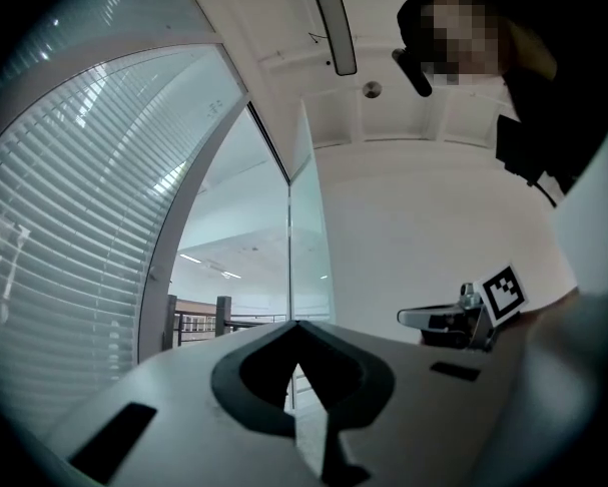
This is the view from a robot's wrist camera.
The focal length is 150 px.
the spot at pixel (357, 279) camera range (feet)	4.1
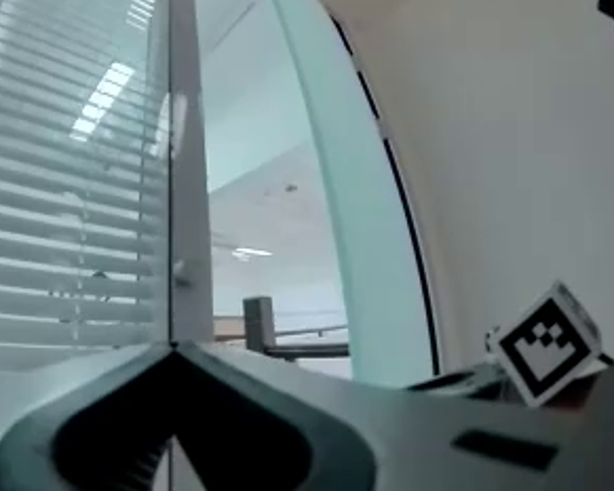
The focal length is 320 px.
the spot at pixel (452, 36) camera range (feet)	4.2
